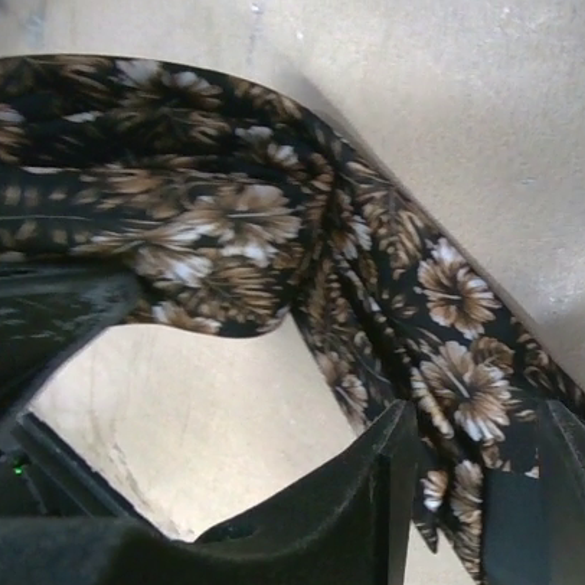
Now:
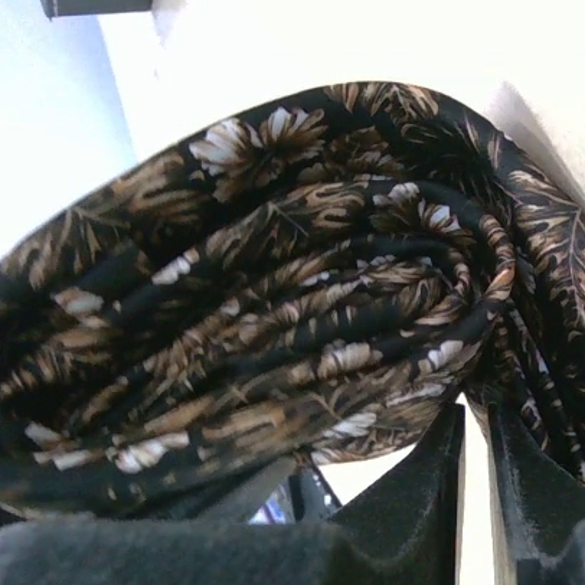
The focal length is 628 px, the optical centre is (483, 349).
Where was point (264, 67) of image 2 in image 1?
hidden
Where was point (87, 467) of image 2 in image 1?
moved
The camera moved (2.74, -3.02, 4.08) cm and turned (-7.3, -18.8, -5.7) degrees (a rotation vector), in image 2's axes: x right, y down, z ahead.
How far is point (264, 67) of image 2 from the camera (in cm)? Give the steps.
Same point in image 1: hidden, so can't triangulate
Depth by eye ~ 22.3 cm
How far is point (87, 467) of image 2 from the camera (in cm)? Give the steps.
Same point in image 1: it moved, so can't triangulate
Depth by eye ~ 8.5 cm
